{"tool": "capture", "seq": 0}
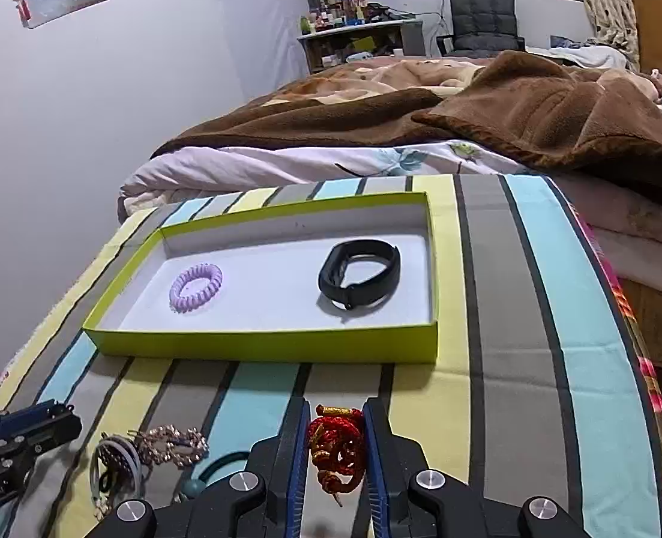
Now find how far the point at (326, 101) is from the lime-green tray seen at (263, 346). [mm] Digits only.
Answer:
780
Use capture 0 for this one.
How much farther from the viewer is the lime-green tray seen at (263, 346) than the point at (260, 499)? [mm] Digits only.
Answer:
151
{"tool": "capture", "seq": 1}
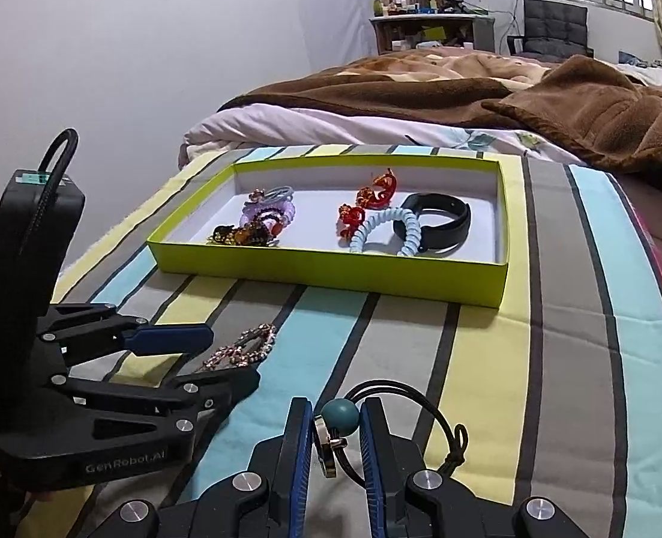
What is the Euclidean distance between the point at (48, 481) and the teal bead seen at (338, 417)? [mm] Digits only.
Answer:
106
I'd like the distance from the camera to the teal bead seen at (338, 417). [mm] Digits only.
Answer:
109
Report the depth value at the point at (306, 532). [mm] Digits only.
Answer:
127
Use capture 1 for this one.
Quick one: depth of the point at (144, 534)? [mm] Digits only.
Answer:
51
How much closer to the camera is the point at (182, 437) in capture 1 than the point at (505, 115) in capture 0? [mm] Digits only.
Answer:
440
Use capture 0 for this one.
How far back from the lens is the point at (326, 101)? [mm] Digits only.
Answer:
848
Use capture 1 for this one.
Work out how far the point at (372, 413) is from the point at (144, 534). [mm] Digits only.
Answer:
72
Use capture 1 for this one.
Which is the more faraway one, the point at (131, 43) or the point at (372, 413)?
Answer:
point at (131, 43)
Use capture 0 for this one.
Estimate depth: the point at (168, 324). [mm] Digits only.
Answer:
285
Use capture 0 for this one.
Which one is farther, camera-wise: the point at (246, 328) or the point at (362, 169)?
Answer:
point at (362, 169)
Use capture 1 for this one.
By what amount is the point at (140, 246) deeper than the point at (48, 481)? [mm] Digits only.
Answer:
278
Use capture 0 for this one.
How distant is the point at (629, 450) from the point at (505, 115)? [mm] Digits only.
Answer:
588
